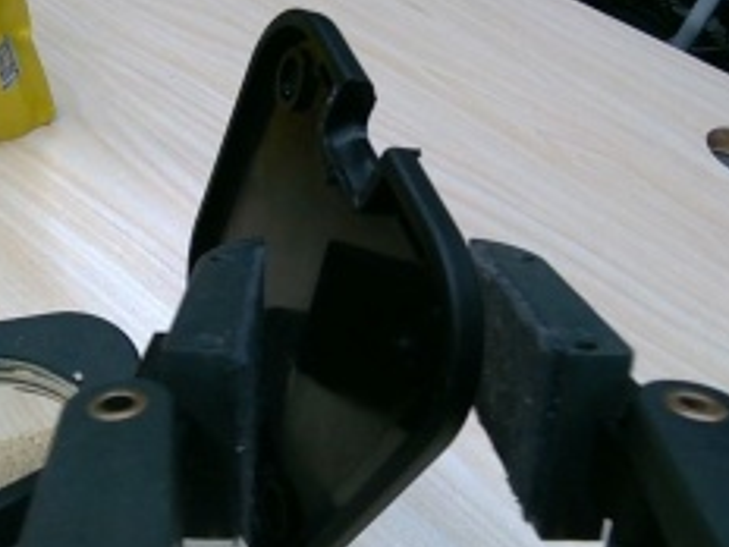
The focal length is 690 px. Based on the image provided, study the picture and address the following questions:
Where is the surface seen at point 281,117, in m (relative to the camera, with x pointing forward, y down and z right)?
(0.097, -0.022, -0.012)

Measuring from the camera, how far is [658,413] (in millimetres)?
70

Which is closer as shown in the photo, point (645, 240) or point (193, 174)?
point (193, 174)

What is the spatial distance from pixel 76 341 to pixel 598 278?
0.775ft

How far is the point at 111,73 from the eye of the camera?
335mm

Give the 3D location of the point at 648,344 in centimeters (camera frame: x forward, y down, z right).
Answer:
(29.3, 2.9, 11.6)

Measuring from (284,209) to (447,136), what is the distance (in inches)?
10.59

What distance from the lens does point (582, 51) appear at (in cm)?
44.5

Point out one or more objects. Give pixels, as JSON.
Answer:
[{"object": "lid", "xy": [334, 158]}]

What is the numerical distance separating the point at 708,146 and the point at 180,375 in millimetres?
405

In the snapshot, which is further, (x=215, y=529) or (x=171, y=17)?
(x=171, y=17)

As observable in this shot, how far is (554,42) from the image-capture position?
0.446m

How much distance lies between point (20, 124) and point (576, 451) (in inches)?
11.28

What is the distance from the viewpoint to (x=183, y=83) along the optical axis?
34.2 cm

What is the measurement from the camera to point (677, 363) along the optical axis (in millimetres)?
290

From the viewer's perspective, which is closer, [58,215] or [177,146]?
[58,215]

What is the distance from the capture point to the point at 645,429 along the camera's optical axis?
70mm

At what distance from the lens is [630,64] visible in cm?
44.7
